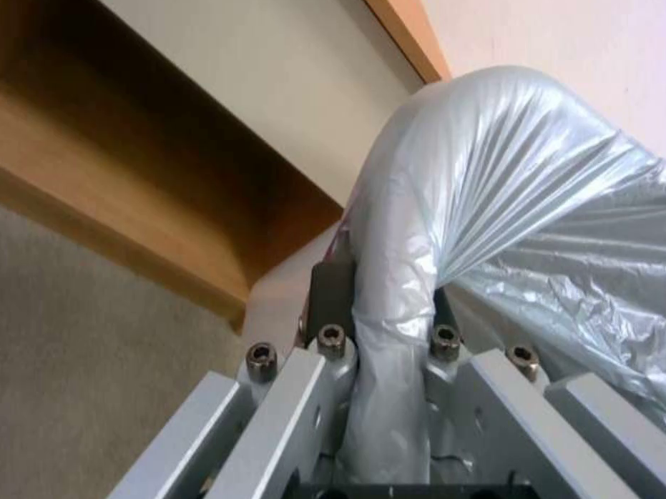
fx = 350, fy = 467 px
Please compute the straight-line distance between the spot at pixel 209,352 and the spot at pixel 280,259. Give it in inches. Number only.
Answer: 6.1
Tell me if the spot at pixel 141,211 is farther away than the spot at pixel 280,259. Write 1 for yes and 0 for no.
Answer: 0
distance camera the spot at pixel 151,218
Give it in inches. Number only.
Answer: 18.8
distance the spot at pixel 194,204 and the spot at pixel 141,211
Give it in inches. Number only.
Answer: 3.3
